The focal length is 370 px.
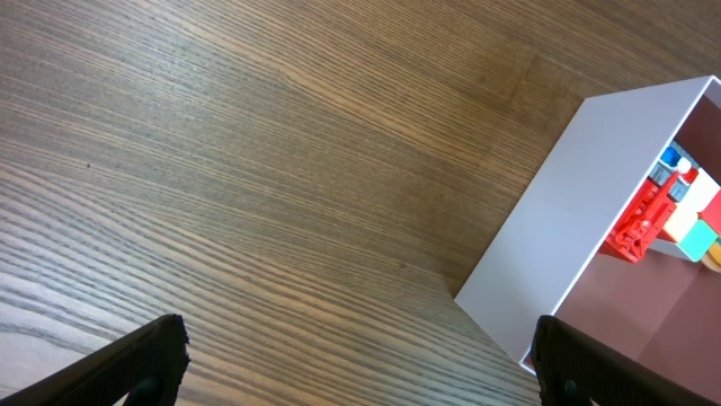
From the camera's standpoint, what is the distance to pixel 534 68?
27.5 centimetres

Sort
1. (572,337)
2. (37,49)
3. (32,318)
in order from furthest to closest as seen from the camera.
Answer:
(32,318) → (37,49) → (572,337)

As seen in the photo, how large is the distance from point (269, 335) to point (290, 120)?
16.0 centimetres

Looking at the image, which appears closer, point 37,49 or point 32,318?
point 37,49

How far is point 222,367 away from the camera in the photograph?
274mm

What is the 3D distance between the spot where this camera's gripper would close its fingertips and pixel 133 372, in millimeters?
50

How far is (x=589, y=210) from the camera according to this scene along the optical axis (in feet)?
0.712

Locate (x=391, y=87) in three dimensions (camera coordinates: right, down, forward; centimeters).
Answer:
(2.2, -8.3, 26.1)

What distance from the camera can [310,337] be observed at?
280 mm

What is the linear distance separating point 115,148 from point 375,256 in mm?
194

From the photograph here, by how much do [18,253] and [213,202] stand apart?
131 millimetres

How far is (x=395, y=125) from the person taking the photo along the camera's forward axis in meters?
0.265

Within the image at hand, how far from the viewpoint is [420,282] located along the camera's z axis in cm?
28.7

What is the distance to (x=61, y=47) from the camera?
0.748 feet

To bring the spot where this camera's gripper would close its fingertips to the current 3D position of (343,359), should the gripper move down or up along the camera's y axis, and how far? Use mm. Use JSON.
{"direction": "down", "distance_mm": 88}

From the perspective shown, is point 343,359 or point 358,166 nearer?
point 358,166

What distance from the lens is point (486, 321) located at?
248 mm

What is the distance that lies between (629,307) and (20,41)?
495mm

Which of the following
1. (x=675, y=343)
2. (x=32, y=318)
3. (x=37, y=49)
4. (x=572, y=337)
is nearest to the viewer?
(x=572, y=337)

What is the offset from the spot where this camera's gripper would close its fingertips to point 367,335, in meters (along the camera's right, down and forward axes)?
(0.006, 0.069, 0.192)

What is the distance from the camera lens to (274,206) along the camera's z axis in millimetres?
261

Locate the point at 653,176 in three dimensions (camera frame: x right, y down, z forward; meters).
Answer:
(0.181, -0.017, 0.223)

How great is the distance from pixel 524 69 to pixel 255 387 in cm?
31.7

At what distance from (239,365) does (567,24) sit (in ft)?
1.175

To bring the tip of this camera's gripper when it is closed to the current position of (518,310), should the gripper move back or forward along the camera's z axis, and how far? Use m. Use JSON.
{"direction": "forward", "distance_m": 0.130}

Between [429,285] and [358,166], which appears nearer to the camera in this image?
[358,166]

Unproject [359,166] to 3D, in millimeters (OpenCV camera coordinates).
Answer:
(-1, -28, 266)
